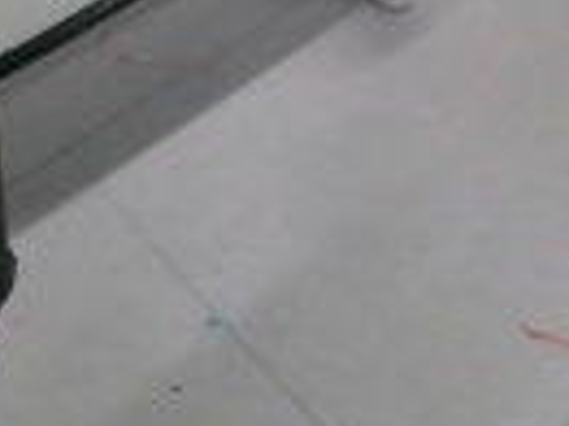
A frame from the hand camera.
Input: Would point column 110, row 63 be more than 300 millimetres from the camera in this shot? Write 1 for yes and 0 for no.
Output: 0
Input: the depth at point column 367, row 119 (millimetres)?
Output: 179
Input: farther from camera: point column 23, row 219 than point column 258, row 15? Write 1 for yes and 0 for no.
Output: 0
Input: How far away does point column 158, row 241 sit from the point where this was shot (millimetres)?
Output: 161
